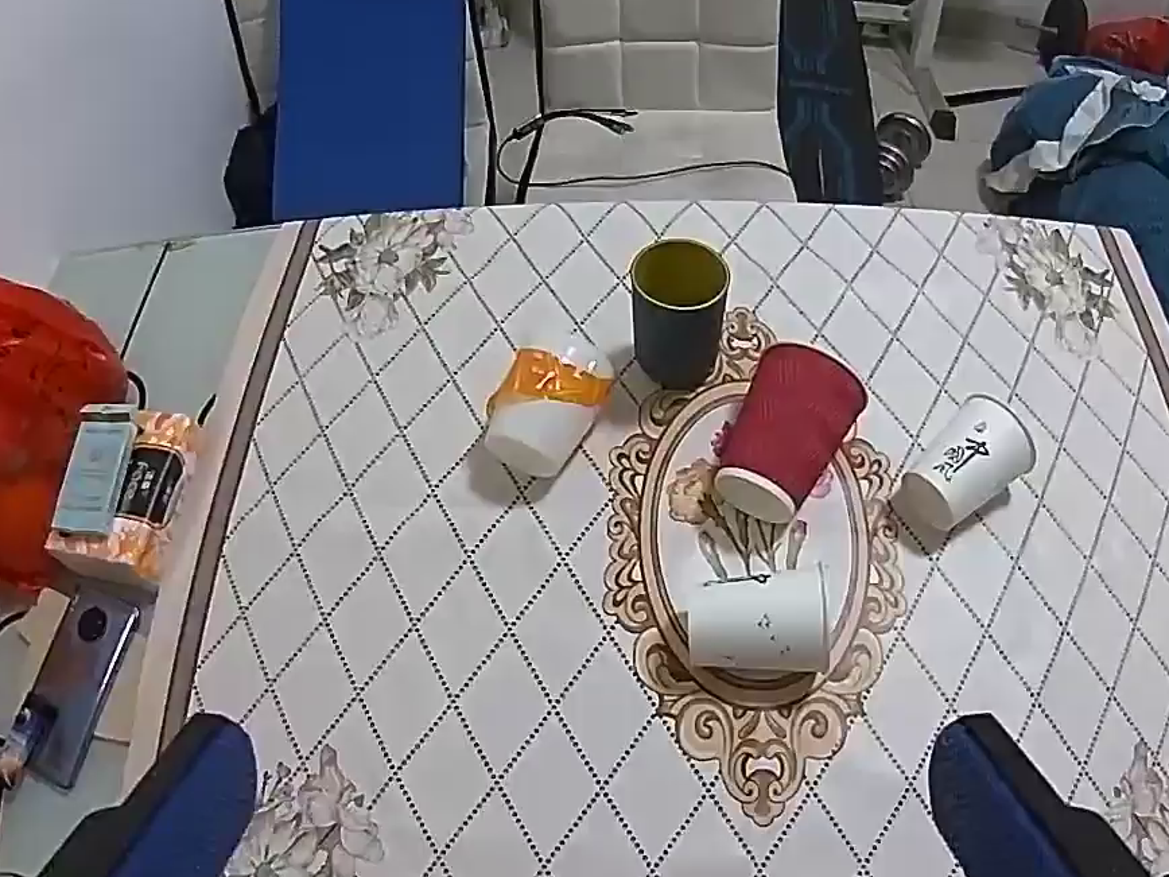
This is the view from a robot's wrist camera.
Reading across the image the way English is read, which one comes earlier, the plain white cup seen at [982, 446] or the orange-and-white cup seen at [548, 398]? The orange-and-white cup
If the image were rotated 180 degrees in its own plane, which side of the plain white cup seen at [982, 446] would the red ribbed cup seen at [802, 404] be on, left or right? Right
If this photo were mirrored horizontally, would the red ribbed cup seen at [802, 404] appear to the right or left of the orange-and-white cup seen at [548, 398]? Left
